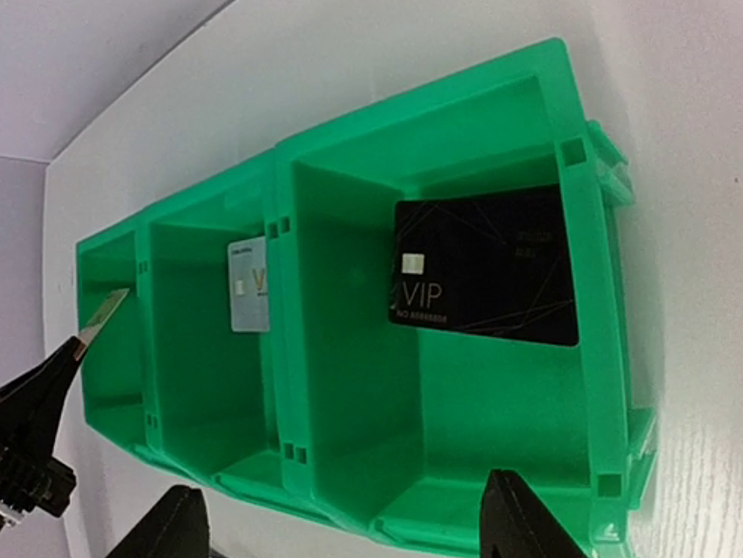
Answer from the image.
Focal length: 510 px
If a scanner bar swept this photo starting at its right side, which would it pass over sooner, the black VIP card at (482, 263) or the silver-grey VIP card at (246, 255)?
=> The black VIP card.
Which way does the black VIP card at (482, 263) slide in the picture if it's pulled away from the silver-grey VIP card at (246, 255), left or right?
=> Right.
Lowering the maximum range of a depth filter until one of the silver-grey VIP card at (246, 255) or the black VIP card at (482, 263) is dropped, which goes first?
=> The silver-grey VIP card.
